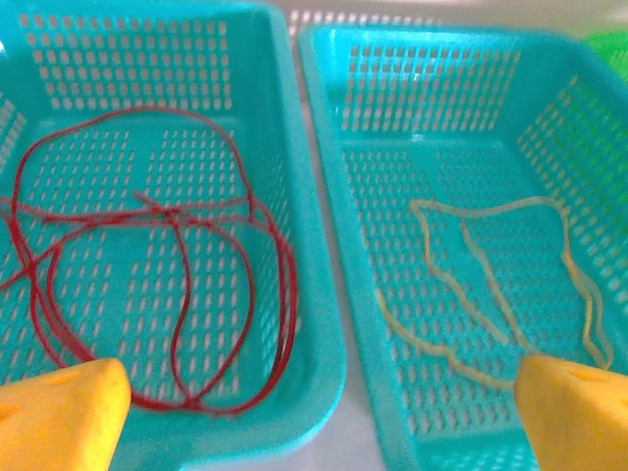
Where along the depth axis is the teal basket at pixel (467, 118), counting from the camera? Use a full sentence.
Along the camera's viewing axis, the teal basket at pixel (467, 118) is 15.4 inches out.
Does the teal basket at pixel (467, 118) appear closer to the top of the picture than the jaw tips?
Yes.
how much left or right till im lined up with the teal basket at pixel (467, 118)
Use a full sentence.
The lateral move that lines the hand up with the teal basket at pixel (467, 118) is 6.0 inches right.
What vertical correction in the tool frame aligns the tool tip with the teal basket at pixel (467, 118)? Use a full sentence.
To line the gripper up with the teal basket at pixel (467, 118) in its own frame, it must move 0.4 inches up.
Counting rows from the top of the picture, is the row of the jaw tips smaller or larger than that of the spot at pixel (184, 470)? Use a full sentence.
The row number is smaller for the jaw tips.
